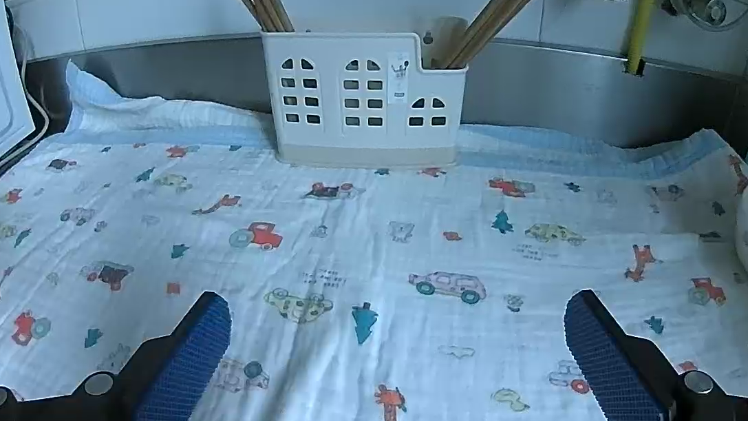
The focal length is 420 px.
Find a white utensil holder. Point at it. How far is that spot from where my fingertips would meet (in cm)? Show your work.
Where the fingertips would meet: at (397, 294), depth: about 12.9 cm
White utensil holder: at (351, 98), depth: about 39.0 cm
Forward = object depth - fingertip depth = 39.0 - 12.9 = 26.1 cm
Right of the fingertips: about -4.0 cm
Down from the fingertips: about -10.9 cm
Distance = sqrt(forward^2 + right^2 + down^2) = sqrt(26.1^2 + (-4.0)^2 + (-10.9)^2) = 28.6 cm
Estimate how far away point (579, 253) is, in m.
0.320
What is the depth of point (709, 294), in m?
0.268
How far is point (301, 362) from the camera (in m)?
0.237
